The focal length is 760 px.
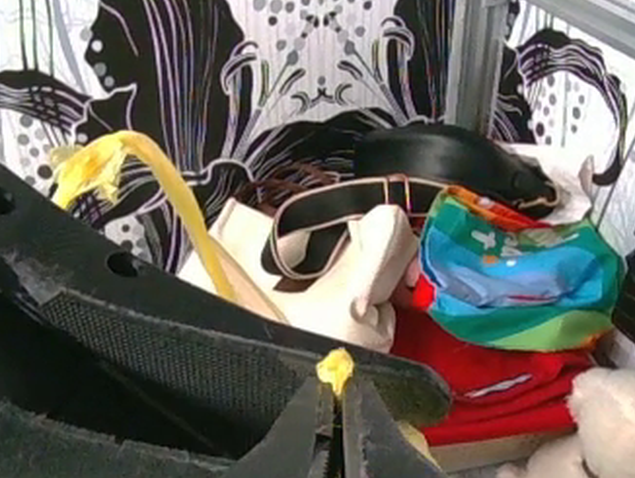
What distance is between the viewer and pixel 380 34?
0.85 m

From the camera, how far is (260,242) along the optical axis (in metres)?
0.84

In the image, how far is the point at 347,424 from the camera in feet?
0.37

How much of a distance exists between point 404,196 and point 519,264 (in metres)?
0.13

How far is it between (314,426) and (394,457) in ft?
0.06

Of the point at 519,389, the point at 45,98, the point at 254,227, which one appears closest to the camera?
the point at 519,389

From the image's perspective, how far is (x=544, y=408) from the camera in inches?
26.59

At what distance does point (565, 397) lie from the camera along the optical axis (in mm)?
682

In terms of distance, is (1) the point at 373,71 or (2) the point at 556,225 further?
(1) the point at 373,71

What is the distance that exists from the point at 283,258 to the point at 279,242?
0.063 feet

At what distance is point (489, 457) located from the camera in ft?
2.27

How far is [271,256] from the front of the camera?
0.80 metres

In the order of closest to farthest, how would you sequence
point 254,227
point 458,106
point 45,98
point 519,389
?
point 519,389, point 45,98, point 254,227, point 458,106

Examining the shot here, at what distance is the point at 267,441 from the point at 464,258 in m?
0.65

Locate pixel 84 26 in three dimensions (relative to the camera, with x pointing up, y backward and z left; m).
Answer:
(0.197, -0.726, 0.217)

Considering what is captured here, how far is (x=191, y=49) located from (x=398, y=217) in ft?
0.88

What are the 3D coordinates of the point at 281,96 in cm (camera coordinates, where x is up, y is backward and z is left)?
(15.5, -85.1, 3.9)

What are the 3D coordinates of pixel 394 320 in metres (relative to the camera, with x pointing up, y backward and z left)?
(-0.079, -0.727, -0.074)

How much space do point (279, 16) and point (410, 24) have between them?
0.16 m

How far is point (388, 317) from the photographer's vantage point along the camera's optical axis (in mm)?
716

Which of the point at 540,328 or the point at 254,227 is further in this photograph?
the point at 254,227

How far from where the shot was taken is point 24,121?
2.477 feet

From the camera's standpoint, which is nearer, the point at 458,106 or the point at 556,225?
the point at 556,225
